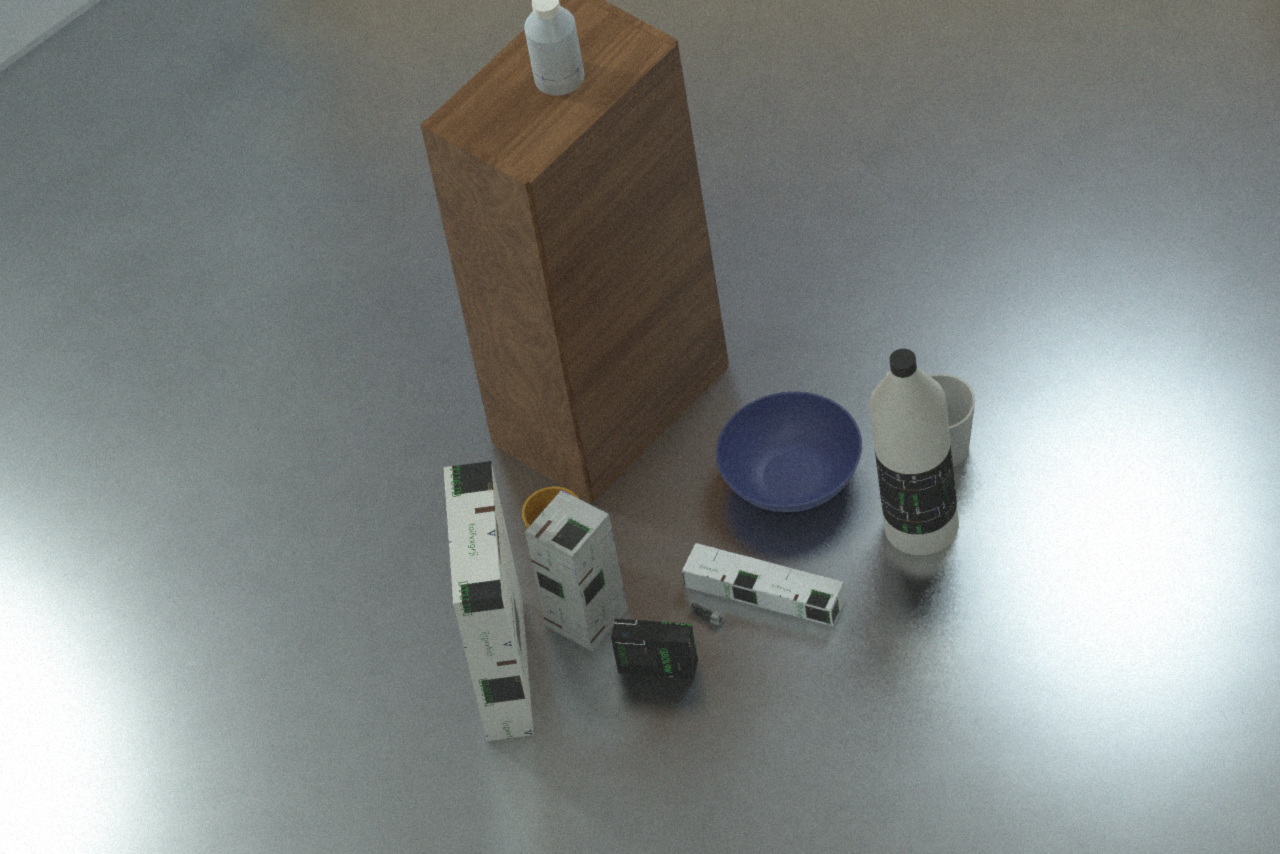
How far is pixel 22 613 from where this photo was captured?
226.06 inches

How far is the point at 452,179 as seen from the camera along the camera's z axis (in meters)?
5.413

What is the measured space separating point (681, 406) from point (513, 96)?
0.577 m

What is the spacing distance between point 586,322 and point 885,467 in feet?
1.257

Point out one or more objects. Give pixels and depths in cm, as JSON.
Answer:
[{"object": "box", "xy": [654, 648], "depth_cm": 553.2}]

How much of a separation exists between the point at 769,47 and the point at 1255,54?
621mm

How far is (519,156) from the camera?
17.481 ft

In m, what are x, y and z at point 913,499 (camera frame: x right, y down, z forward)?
(0.317, 0.084, 5.558)

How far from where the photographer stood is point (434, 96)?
20.320ft

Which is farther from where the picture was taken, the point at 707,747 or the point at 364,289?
the point at 364,289

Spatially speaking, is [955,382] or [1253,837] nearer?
[1253,837]

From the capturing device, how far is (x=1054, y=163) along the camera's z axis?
5999 millimetres

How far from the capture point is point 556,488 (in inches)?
221.77

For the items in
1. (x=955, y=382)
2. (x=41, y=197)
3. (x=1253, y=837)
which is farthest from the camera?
(x=41, y=197)

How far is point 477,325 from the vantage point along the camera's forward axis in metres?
5.625

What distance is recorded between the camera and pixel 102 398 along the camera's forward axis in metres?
5.939

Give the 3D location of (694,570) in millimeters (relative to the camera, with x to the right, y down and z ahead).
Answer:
(64, 168, 5623)

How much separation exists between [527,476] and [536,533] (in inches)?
11.79
